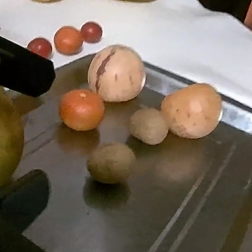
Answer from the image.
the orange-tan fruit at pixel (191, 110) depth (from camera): 0.248 metres
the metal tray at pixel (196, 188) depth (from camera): 0.229 metres
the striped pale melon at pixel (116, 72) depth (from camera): 0.276 metres
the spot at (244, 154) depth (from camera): 0.268 metres
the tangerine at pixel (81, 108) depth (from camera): 0.243 metres
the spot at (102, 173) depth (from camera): 0.212 metres
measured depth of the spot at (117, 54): 0.280 metres
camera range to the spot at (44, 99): 0.276 metres
